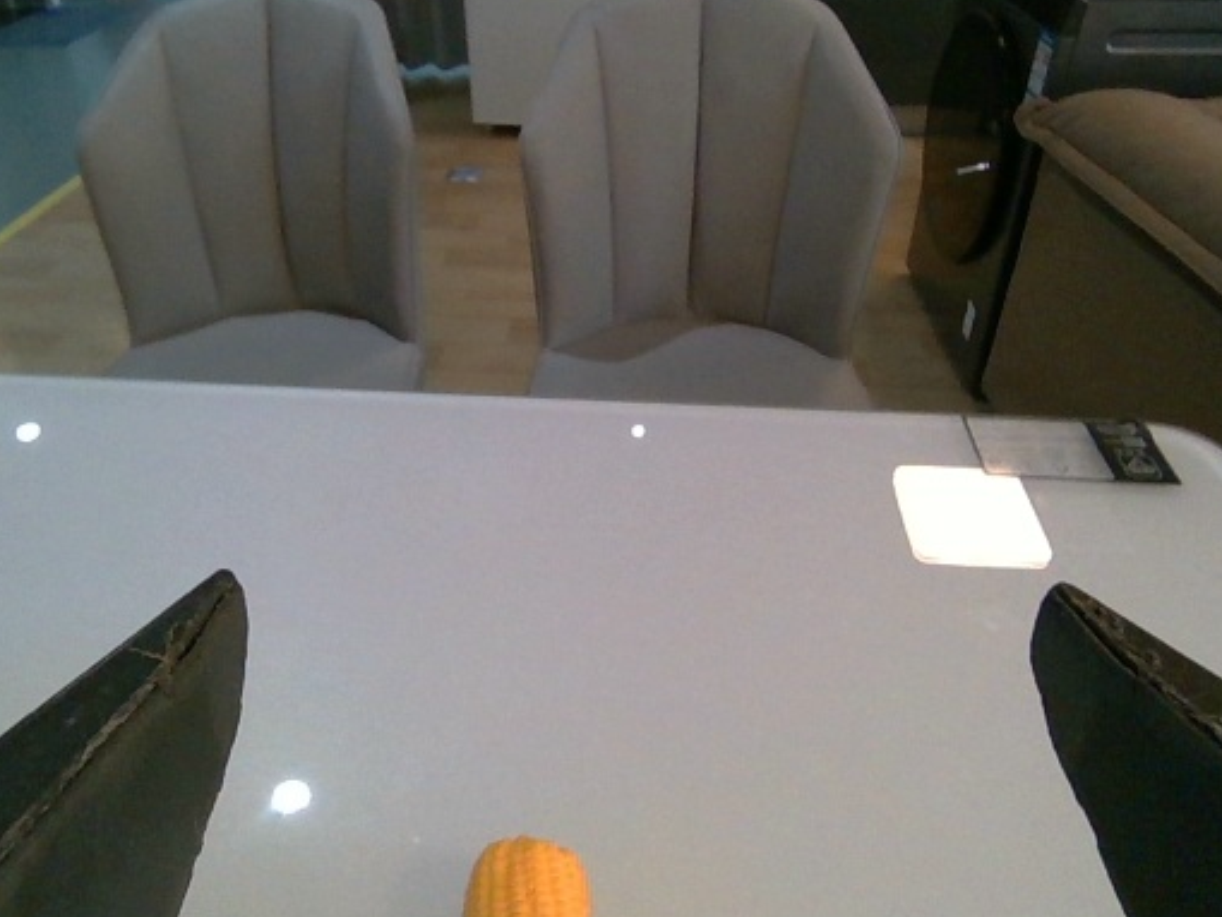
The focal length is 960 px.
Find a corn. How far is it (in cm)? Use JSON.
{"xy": [529, 901], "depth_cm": 35.7}
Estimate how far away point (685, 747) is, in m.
0.494
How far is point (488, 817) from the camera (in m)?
0.457
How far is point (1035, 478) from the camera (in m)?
0.679
